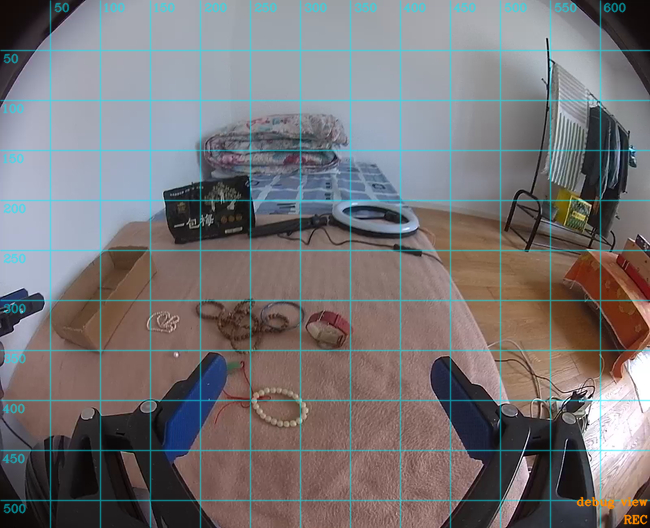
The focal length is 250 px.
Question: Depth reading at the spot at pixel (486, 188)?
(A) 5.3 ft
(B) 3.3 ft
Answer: A

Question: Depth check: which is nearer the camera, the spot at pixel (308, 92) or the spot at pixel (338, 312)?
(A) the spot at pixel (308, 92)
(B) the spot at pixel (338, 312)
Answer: B

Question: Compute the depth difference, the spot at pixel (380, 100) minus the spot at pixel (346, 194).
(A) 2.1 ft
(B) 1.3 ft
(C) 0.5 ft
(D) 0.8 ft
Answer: B

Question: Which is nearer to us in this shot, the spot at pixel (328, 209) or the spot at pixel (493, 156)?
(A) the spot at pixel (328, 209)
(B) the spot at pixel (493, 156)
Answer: A

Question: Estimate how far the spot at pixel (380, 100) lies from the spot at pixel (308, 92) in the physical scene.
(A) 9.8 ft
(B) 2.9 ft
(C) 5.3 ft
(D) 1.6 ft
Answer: D

